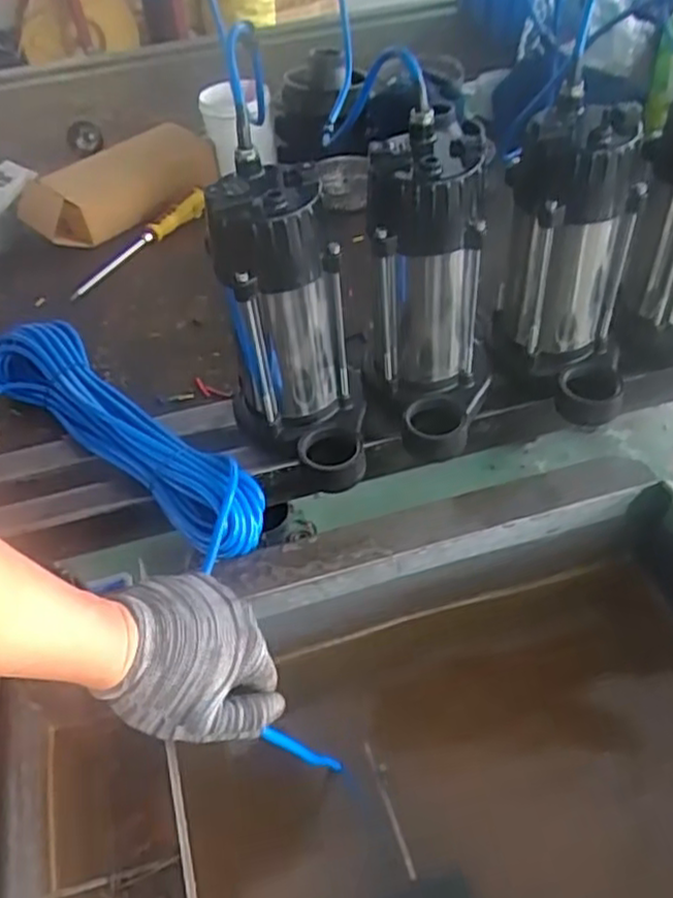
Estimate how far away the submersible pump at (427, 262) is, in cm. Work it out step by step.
Endpoints: (429, 108), (429, 462)
Physical size ≈ 29.3 cm
Size in pixels = 462 − 108 = 354 px
Focal length ≈ 720 px
Distance from the camera = focal length × physical size ÷ size in pixels = 720 × 29.3 ÷ 354 = 59.6 cm
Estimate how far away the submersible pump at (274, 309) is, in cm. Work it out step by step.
Endpoints: (263, 166), (313, 489)
Physical size ≈ 26.6 cm
Size in pixels = √((313 − 263)² + (489 − 166)²) = 327 px
Distance from the camera = focal length × physical size ÷ size in pixels = 720 × 26.6 ÷ 327 = 58.6 cm
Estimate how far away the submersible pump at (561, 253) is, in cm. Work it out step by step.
Endpoints: (604, 104), (565, 419)
Physical size ≈ 26.8 cm
Size in pixels = √((604 − 565)² + (419 − 104)²) = 317 px
Distance from the camera = focal length × physical size ÷ size in pixels = 720 × 26.8 ÷ 317 = 60.9 cm
